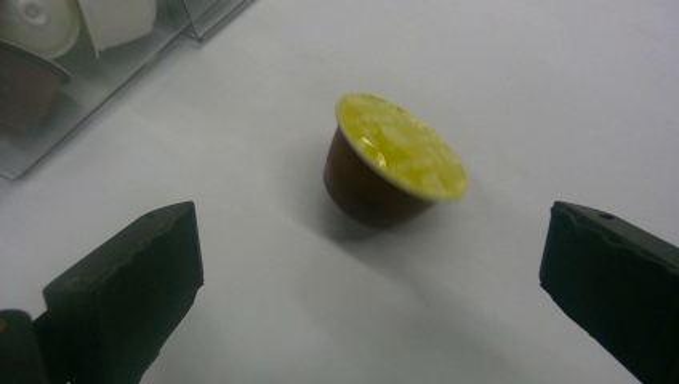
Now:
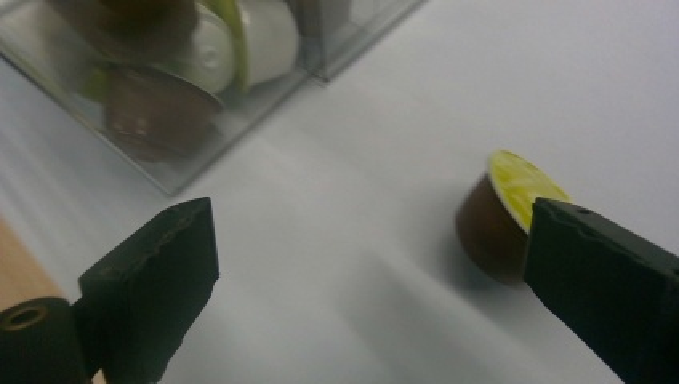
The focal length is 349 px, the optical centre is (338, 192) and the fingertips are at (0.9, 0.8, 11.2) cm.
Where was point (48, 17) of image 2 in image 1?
out of view
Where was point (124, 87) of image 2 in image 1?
out of view
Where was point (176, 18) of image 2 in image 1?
out of view
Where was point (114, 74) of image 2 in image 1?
out of view
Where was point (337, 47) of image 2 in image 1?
[210, 2]
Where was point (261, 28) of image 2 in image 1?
out of view
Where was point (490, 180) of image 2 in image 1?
[341, 129]
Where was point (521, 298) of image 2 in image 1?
[396, 238]
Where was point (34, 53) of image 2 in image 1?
out of view
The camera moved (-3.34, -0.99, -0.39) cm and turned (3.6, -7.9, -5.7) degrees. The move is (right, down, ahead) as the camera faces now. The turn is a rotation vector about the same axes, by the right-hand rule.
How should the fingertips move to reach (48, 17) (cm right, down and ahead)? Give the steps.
Match in image 1: out of view, so can't triangulate
Depth by eye ≈ 11.8 cm
Right of the camera = (x - centre x) × depth / focal length = (48 - 338) × 11.8 / 349 = -9.8 cm
Down from the camera = (y - centre y) × depth / focal length = (17 - 192) × 11.8 / 349 = -5.9 cm
Offset = (right, down, depth) - fingertips = (-9.8, -5.9, 11.8) - (0.9, 0.8, 11.2) = (-10.7, -6.7, 0.6) cm
Between the fingers? no
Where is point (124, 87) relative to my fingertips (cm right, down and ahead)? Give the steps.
Match in image 1: out of view, so can't triangulate
Depth by eye ≈ 13.7 cm
Right of the camera = (x - centre x) × depth / focal length = (124 - 338) × 13.7 / 349 = -8.4 cm
Down from the camera = (y - centre y) × depth / focal length = (87 - 192) × 13.7 / 349 = -4.1 cm
Offset = (right, down, depth) - fingertips = (-8.4, -4.1, 13.7) - (0.9, 0.8, 11.2) = (-9.3, -4.9, 2.5) cm
Between the fingers? no
